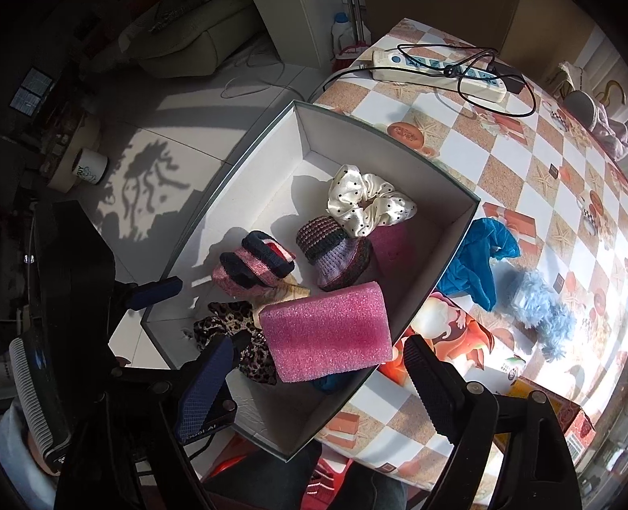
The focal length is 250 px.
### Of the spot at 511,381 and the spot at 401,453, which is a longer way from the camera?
The spot at 401,453.

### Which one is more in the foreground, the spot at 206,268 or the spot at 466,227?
The spot at 466,227.

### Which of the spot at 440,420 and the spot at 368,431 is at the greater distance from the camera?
The spot at 368,431.

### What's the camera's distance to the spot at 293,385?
Approx. 0.265 m.

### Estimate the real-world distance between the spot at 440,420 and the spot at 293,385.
Approx. 0.234 m.

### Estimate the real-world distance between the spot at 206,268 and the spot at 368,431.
Approx. 0.279 m.

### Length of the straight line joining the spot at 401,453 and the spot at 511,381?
Approx. 0.164 m.

